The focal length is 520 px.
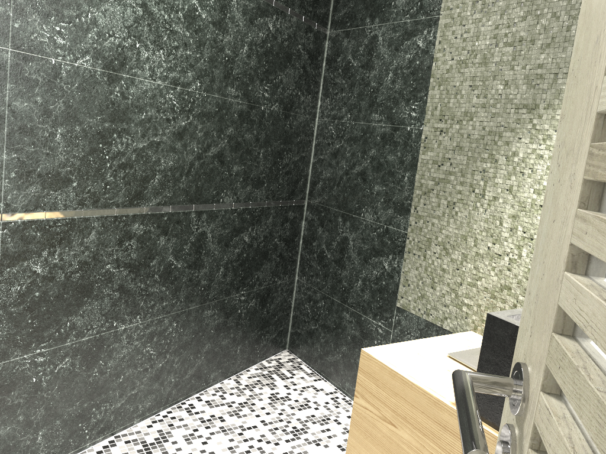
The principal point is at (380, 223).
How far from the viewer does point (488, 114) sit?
2.34m

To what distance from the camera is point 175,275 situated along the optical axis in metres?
2.55

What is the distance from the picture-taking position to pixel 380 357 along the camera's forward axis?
1.91m

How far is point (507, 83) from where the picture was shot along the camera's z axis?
226cm

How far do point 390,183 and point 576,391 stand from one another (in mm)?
2435

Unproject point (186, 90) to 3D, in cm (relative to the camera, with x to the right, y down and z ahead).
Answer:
(-90, -62, 239)

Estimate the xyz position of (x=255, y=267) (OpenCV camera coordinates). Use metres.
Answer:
(-0.76, 0.27, 3.15)

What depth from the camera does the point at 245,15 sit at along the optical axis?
104 inches

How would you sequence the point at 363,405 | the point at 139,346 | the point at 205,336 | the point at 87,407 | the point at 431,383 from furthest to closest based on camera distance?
the point at 205,336 → the point at 139,346 → the point at 87,407 → the point at 363,405 → the point at 431,383

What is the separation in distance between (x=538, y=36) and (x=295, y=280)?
7.35 feet

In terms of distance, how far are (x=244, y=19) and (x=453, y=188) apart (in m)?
1.38

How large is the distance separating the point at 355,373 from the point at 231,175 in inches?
53.1

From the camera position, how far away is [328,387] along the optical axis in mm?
3192

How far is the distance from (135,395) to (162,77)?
1490 millimetres

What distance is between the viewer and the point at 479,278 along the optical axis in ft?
7.73

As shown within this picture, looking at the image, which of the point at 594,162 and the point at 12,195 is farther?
the point at 12,195

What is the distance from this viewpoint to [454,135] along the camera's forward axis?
2496mm

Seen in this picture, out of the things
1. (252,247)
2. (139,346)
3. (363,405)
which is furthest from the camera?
(252,247)

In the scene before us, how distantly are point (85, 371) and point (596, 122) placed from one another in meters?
2.35

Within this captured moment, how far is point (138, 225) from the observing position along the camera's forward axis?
2.30 m

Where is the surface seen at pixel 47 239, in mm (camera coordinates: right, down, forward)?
(-1244, 60, 1928)

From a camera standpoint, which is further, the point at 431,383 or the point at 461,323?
the point at 461,323

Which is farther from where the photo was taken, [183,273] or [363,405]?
[183,273]
